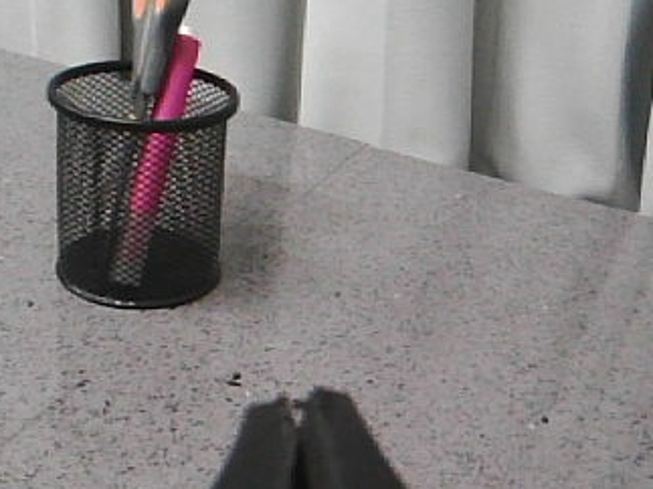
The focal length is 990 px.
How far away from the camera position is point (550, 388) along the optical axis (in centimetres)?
45.0

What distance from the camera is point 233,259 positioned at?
52.7cm

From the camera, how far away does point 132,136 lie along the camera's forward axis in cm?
42.4

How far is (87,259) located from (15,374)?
2.67 inches

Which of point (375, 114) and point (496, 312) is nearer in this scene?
point (496, 312)

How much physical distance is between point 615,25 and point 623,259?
0.536 ft

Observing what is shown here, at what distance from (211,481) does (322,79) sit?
0.392 metres

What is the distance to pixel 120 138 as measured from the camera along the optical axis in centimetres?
42.3

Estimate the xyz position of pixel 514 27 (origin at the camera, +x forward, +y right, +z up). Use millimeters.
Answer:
(672, 128, 148)

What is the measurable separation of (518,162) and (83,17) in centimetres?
34.6

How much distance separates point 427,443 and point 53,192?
0.926ft

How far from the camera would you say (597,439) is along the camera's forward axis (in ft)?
1.384

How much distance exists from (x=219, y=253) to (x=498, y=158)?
289 millimetres

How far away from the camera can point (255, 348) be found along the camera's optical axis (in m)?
0.454

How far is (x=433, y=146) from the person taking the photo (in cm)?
68.8

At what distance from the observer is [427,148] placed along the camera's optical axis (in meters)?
0.688

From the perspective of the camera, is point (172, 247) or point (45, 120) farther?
point (45, 120)

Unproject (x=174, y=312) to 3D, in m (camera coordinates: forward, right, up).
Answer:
(0.472, -0.072, -0.032)

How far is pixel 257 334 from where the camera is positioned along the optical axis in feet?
1.525

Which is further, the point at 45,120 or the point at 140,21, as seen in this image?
the point at 45,120

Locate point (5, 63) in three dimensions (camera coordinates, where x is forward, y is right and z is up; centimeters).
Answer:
(76.3, -25.1, 14.1)

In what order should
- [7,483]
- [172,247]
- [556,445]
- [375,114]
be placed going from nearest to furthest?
[7,483]
[556,445]
[172,247]
[375,114]

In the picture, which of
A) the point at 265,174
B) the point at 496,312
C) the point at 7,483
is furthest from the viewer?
the point at 265,174
